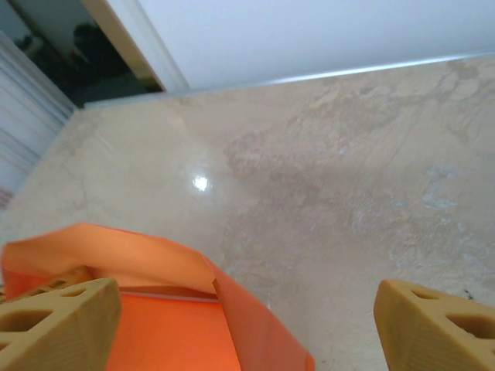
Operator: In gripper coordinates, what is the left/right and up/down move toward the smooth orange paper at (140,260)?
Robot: Left 6.5 centimeters, down 5.1 centimeters
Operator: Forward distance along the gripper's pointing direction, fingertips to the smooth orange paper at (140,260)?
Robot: 7.2 centimeters
